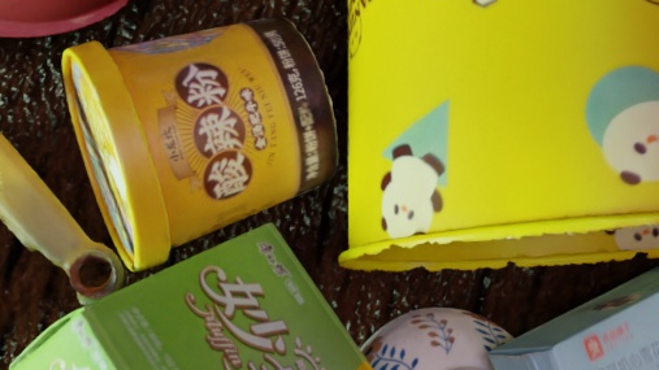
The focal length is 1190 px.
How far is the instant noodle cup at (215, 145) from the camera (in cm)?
61.5
